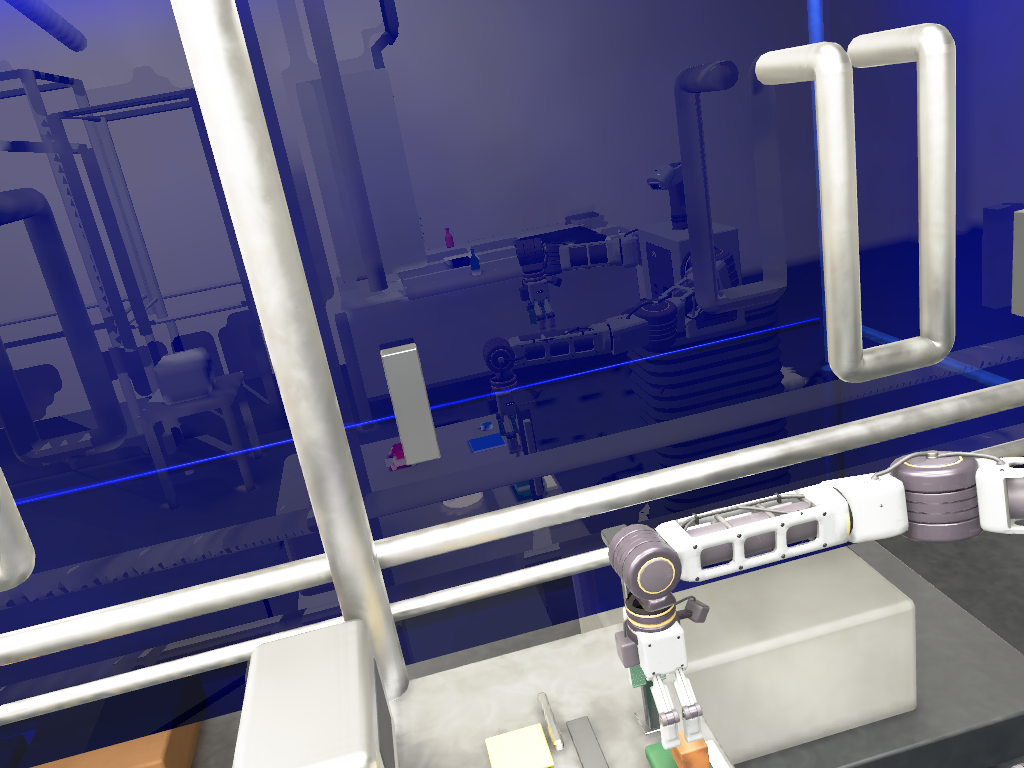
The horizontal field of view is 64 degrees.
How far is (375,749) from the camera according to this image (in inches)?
40.25

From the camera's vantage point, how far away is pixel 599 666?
1403mm

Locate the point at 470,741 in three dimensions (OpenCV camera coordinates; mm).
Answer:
(-65, 559, 1289)

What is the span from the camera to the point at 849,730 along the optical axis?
6.559ft

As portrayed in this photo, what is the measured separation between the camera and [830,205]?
1.19m

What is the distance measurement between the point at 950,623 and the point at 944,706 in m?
0.34

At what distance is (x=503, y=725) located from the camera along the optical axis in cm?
130.9

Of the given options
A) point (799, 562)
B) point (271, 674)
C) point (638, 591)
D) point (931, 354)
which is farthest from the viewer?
point (799, 562)

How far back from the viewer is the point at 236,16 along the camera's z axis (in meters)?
1.09

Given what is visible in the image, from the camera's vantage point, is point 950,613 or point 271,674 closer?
point 271,674

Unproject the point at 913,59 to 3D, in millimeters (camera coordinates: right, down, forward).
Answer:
(585, -473, 1201)

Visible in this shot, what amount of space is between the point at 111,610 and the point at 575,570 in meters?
0.80

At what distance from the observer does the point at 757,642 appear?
189.0 cm

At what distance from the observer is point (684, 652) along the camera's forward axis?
103.3 centimetres

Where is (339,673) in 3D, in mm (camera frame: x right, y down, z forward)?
(-240, 403, 1148)

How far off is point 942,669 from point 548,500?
1.37 m

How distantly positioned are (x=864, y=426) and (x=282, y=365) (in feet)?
3.37

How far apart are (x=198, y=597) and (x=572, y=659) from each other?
0.64 meters

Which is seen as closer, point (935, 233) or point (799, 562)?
point (935, 233)

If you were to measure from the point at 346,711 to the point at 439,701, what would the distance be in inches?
13.75

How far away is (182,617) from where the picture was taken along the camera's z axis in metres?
1.34

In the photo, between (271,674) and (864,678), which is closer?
(271,674)

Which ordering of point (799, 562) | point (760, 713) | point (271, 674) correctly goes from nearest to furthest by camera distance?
point (271, 674), point (760, 713), point (799, 562)
